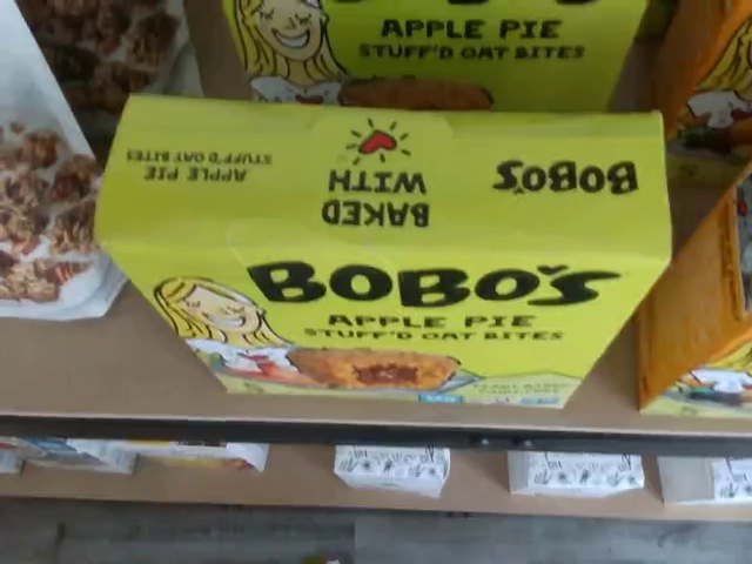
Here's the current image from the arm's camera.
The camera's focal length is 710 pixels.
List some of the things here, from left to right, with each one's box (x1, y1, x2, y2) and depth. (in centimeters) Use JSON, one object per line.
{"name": "white granola bag", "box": [0, 0, 125, 320], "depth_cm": 30.6}
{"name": "small white box", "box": [0, 451, 24, 475], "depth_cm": 94.0}
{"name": "white granola bag", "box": [16, 0, 189, 141], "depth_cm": 32.7}
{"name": "small white box", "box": [116, 441, 269, 471], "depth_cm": 90.0}
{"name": "green snack box", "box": [224, 0, 647, 112], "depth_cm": 27.8}
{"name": "small white box", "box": [335, 445, 450, 498], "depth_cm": 76.6}
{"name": "small white box", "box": [508, 451, 645, 497], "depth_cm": 76.0}
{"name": "orange snack box", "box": [637, 174, 752, 417], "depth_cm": 25.4}
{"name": "orange snack box", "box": [652, 0, 752, 186], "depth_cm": 29.0}
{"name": "small white box", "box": [658, 457, 752, 505], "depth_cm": 83.6}

